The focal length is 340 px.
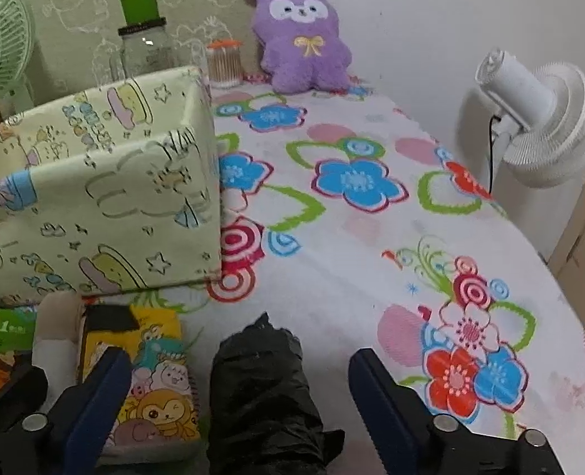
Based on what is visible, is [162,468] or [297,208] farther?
[297,208]

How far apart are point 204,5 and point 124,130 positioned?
384 millimetres

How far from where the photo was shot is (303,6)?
1.451 feet

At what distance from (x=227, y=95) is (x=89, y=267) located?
0.382 m

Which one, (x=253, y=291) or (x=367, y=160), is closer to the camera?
(x=253, y=291)

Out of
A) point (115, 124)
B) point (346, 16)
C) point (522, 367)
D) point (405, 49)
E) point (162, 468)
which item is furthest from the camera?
point (405, 49)

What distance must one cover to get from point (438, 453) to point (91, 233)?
0.579 ft

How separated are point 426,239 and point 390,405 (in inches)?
6.60

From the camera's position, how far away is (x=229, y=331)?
0.175 metres

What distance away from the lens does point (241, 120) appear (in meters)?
0.394

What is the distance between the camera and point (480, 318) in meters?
0.177

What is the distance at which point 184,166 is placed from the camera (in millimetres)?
146

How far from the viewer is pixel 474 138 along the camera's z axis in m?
0.739

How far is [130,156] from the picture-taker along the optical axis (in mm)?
135

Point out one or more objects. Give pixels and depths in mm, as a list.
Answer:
- bed (352, 271): 206 mm
- black bag (269, 444): 98 mm

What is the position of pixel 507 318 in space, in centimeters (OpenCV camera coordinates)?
(13.3, 4.5, 17.5)

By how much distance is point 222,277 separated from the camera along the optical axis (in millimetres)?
205

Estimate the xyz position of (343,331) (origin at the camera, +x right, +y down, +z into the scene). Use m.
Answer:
(0.028, 0.048, 0.174)
